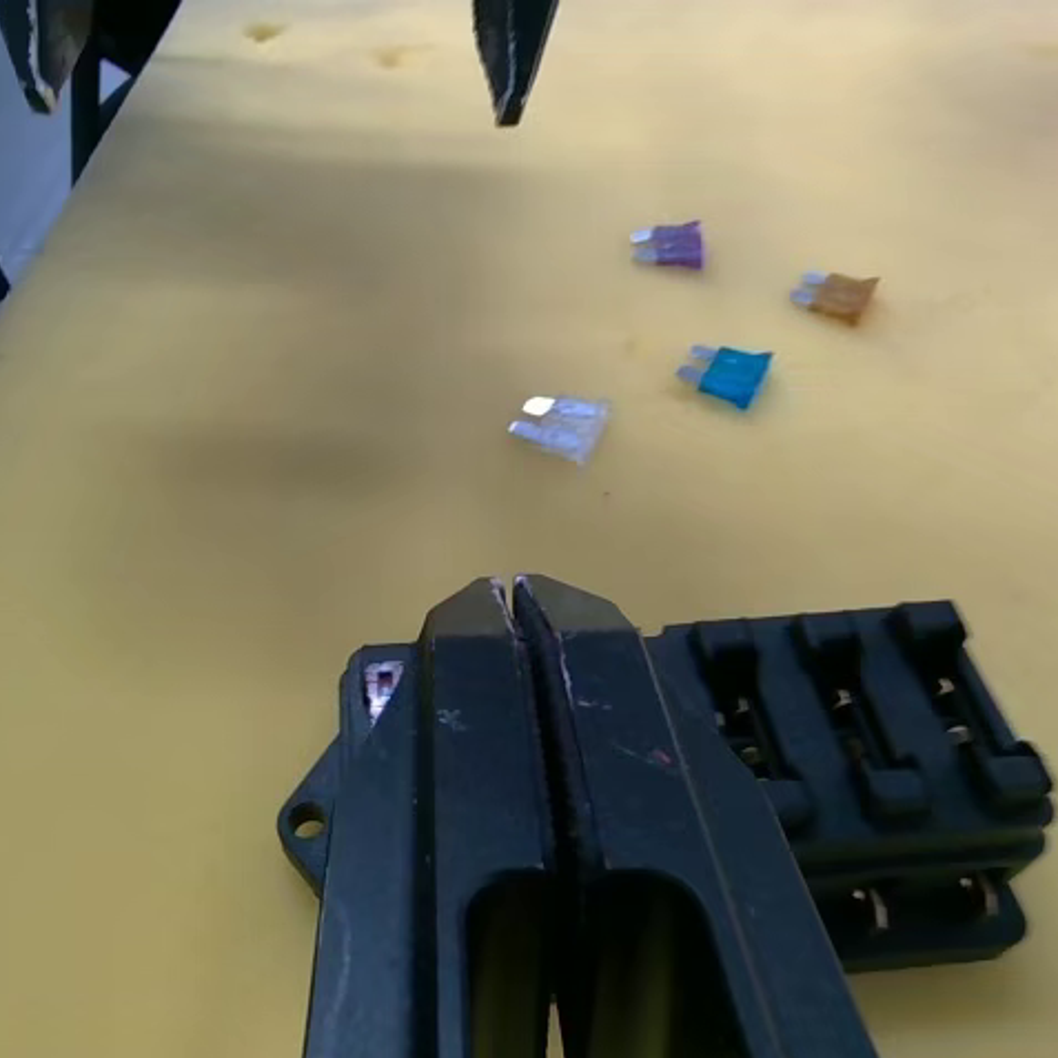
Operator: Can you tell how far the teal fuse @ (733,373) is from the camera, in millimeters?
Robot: Approximately 201 mm.
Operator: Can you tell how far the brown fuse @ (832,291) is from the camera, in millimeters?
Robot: Approximately 225 mm.
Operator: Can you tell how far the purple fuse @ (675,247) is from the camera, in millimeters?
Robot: Approximately 239 mm.
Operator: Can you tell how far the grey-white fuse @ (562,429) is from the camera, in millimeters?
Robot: Approximately 193 mm.
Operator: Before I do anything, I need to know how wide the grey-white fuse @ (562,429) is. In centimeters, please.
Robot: Approximately 1.9 cm.
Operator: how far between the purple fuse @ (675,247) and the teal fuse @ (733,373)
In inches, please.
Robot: Approximately 2.2 in.
